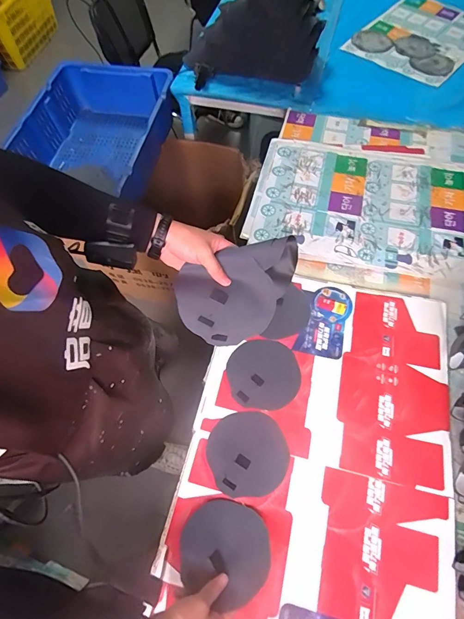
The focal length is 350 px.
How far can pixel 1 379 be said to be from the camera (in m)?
0.289

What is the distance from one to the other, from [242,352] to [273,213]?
0.403m

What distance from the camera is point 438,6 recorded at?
1.536 meters

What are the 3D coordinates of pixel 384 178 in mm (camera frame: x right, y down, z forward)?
(433, -371, 1007)

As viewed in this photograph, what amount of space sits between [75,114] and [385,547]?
1742 mm

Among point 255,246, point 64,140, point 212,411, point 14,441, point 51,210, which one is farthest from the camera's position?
point 64,140

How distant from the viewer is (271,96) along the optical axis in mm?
1249

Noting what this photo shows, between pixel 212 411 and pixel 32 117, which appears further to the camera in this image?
pixel 32 117

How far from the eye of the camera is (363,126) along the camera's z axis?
43.96 inches

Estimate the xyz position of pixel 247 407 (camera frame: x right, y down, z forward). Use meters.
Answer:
(0.030, 0.194, 0.703)

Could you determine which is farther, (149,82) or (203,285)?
(149,82)

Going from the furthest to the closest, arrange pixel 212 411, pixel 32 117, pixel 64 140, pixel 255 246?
1. pixel 64 140
2. pixel 32 117
3. pixel 212 411
4. pixel 255 246

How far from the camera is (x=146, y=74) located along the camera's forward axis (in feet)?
4.454

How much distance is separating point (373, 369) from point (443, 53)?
1398mm

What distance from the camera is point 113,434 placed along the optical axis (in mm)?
521

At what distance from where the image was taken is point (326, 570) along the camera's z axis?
0.583 m

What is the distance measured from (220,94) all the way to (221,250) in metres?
0.961

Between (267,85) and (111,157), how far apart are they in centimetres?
63.9

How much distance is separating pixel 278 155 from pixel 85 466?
945mm

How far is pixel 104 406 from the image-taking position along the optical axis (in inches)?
18.54

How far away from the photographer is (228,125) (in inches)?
95.84

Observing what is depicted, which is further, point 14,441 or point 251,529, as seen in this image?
point 251,529

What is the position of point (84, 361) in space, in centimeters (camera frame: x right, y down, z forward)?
(-15.8, 5.6, 38.0)
